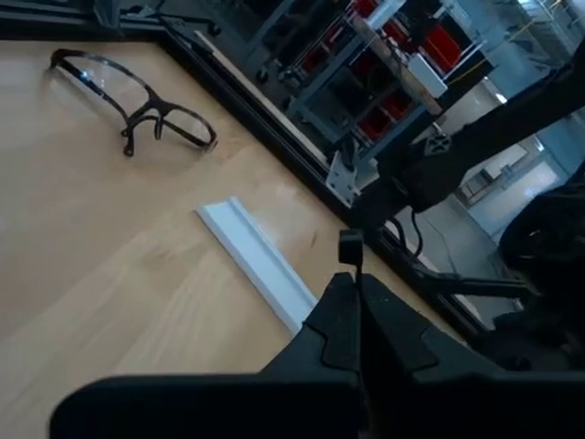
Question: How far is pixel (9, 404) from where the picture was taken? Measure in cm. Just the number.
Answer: 16.2

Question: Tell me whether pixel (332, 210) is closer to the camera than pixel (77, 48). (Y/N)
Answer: N.

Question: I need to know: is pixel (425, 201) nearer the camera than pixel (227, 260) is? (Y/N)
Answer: N.

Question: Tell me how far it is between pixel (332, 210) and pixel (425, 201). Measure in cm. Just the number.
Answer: 12.9

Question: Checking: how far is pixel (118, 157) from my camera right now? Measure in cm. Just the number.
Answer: 31.0

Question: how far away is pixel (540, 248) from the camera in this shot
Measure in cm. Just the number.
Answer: 24.6

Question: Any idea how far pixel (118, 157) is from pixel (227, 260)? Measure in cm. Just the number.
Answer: 11.3

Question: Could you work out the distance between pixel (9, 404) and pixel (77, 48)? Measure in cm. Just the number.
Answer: 31.6

